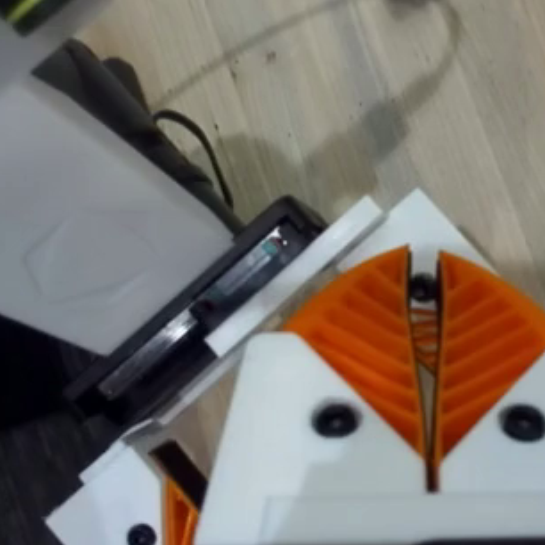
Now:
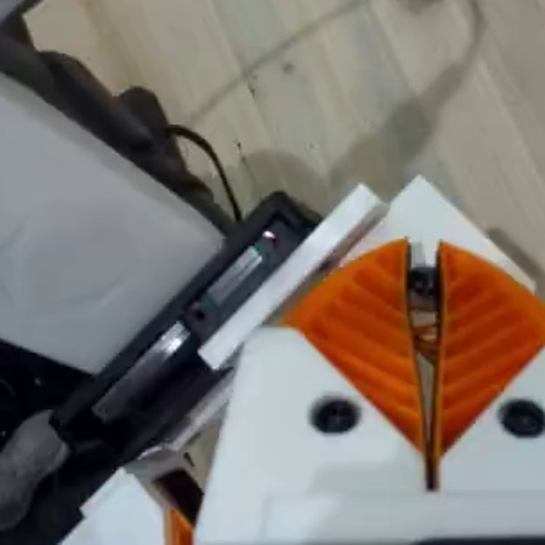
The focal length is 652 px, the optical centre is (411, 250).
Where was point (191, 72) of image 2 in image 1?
[172, 48]
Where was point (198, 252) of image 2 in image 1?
[208, 248]
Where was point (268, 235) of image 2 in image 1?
[275, 236]
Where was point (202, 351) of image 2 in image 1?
[208, 339]
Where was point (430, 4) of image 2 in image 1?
[415, 12]
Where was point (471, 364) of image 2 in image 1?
on the gripper
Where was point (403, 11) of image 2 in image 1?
[388, 15]
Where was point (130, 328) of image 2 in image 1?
[141, 314]
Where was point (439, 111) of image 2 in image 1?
[414, 114]
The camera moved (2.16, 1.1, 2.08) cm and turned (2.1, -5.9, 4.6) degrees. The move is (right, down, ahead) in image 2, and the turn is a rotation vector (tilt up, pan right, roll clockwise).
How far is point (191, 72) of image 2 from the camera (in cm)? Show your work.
Match in image 1: (172, 48)
Lens distortion: small
Corrected for the turn = (172, 48) rotated by (-2.1, 5.9, -4.6) degrees = (234, 96)
Shift in x = 234 - 191 = 43 px
Pixels from centre = 234 - 411 = -177 px
Depth = (focal length * move right - pixels from centre * move ahead) / shift = (652 * 2.16 - (-177) * 2.08) / 43 = (1408.32 - (-368.16)) / 43 = 1776.48 / 43 = 41.3 cm
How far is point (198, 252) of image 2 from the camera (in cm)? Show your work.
Match in image 1: (208, 248)
Lens distortion: small
Corrected for the turn = (208, 248) rotated by (-2.1, 5.9, -4.6) degrees = (281, 285)
Shift in x = 281 - 198 = 83 px
Pixels from centre = 281 - 411 = -130 px
Depth = (focal length * move right - pixels from centre * move ahead) / shift = (652 * 2.16 - (-130) * 2.08) / 83 = (1408.32 - (-270.4)) / 83 = 1678.72 / 83 = 20.2 cm
